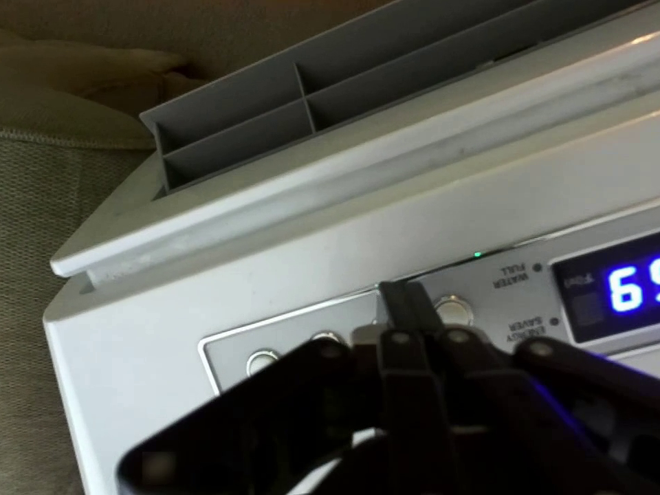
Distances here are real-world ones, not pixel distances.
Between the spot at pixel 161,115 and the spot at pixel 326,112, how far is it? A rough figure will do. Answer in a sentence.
My estimate is 9 cm.
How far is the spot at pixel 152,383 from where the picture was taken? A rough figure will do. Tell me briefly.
Roughly 21 cm from the viewpoint.
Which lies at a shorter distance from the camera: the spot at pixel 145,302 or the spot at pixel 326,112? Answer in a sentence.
That would be the spot at pixel 145,302.
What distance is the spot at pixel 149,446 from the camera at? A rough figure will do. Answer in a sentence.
Its depth is about 9 cm.
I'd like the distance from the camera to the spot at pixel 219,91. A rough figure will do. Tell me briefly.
Estimated at 25 cm.
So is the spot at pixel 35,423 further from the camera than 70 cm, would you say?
no
